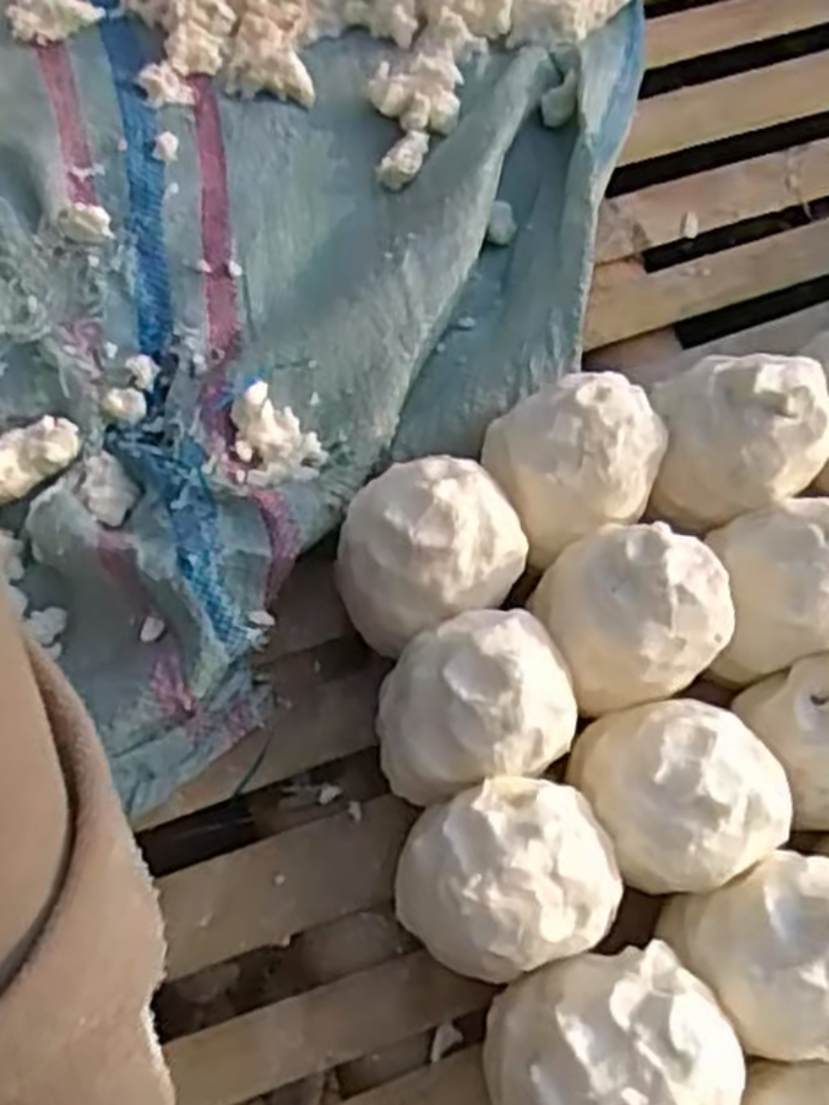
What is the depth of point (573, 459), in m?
0.488
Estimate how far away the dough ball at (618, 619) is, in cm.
49.4
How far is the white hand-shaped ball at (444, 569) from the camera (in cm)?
51.2
